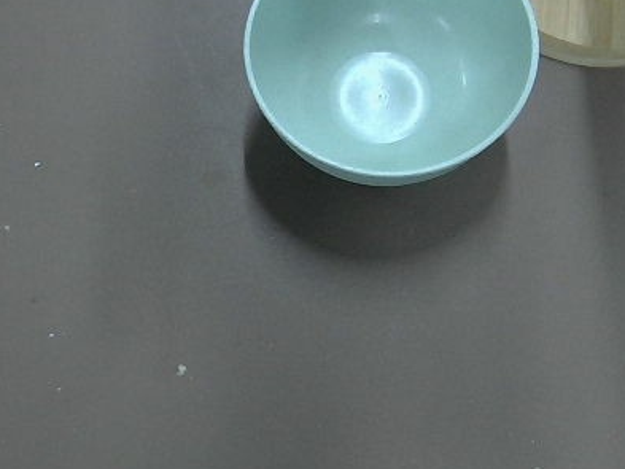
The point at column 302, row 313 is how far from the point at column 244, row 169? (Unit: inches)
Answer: roughly 3.3 inches
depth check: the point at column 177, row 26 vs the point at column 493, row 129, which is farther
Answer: the point at column 177, row 26
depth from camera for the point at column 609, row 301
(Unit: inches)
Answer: roughly 14.4 inches
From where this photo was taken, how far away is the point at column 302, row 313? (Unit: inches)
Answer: roughly 14.4 inches
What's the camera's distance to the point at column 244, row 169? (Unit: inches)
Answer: roughly 15.3 inches
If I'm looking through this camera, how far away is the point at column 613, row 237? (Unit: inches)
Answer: roughly 14.7 inches
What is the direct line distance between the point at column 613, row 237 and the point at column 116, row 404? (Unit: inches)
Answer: roughly 10.2 inches
